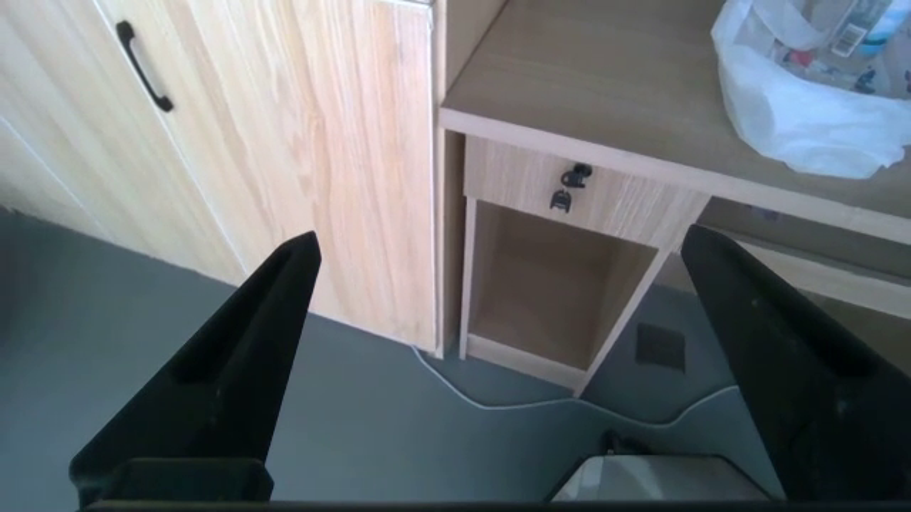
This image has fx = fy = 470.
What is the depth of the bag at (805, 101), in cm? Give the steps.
True size ~ 23.2 cm
Edge pixels: (714, 24), (880, 165)
Apparent size = sqrt((880 - 714)**2 + (165 - 24)**2) = 218 px
Depth = focal length * true size / apparent size = 470 * 23.2 / 218 = 50.0 cm
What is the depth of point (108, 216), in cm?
104.4
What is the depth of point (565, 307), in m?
1.062
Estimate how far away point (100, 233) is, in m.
1.137
